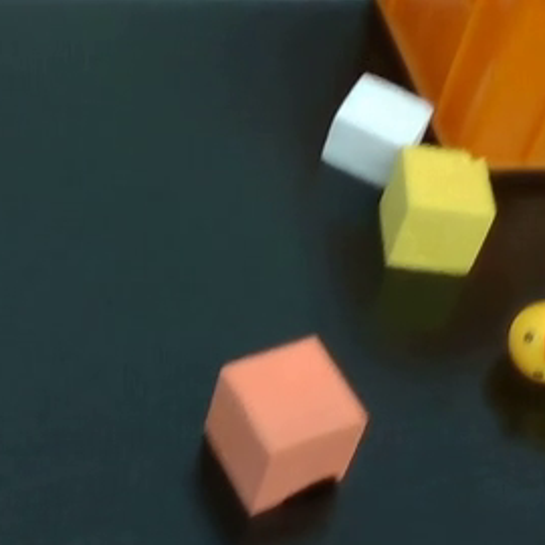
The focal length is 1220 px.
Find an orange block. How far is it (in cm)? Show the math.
Pixel: (283, 420)
Edge pixels: (215, 455), (349, 388)
Span in pixels = sqrt((349 - 215)^2 + (455 - 388)^2) = 150 px
Real span ≈ 5.3 cm
Depth = focal length * real span / span in pixels = 1220 * 5.3 / 150 = 43.1 cm
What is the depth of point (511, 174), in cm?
58.8
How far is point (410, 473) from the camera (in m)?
0.445
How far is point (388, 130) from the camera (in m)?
0.545
